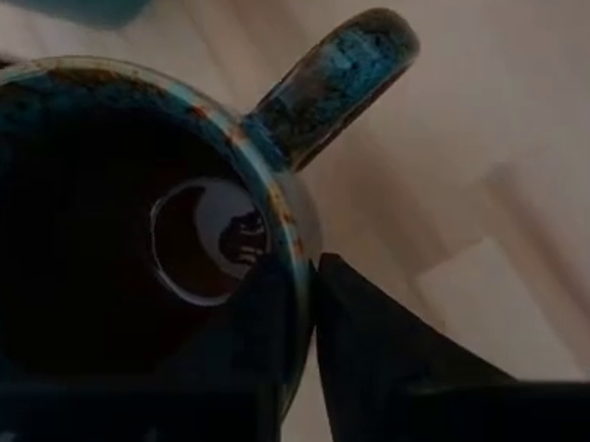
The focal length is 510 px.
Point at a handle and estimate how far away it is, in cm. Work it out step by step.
Location: (362, 55)
Edge pixels: (304, 55), (359, 114)
Size in pixels = √((359 - 304)² + (114 - 55)²) = 81 px
Actual size ≈ 1.6 cm
Depth = focal length × actual size / size in pixels = 510 × 1.6 / 81 = 10.1 cm
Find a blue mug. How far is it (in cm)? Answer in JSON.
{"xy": [16, 265], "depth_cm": 14.6}
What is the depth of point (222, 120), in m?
0.097
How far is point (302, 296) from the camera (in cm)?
9.2
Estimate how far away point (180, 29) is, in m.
0.299
